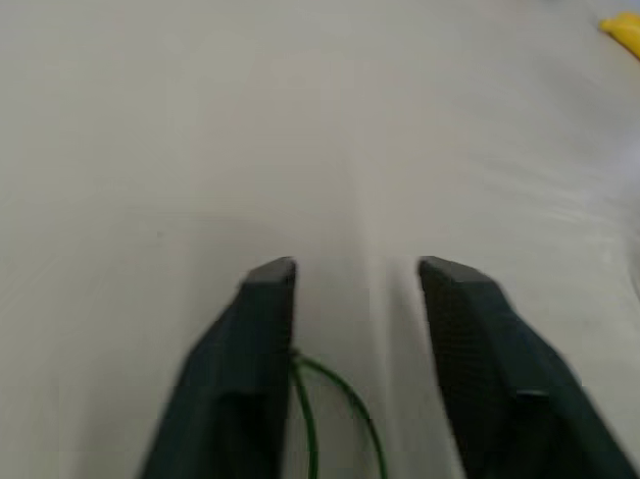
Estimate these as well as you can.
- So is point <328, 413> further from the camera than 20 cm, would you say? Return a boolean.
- false
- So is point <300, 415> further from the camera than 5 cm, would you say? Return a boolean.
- true
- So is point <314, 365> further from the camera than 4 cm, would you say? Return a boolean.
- true
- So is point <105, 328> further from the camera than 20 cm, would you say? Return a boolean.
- false
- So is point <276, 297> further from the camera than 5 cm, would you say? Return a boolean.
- true
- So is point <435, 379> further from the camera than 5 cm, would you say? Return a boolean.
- true
